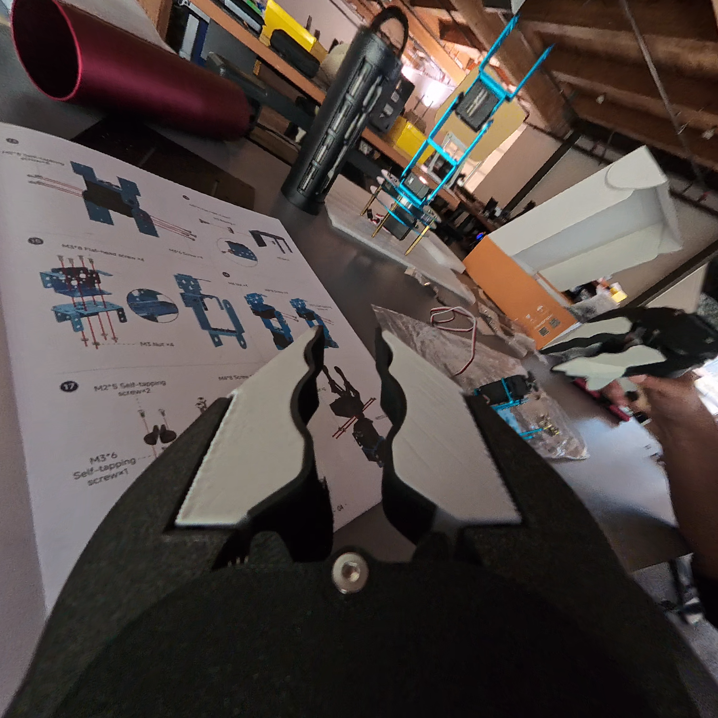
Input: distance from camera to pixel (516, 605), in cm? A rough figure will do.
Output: I'd say 5 cm.
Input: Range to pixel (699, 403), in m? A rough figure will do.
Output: About 0.37 m from the camera.
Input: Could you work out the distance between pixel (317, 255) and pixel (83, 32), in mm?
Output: That's roughly 222 mm.
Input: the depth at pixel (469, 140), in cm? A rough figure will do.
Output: 63 cm, roughly.
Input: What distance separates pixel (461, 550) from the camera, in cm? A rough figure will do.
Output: Approximately 6 cm.
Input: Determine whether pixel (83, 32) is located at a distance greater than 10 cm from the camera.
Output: Yep
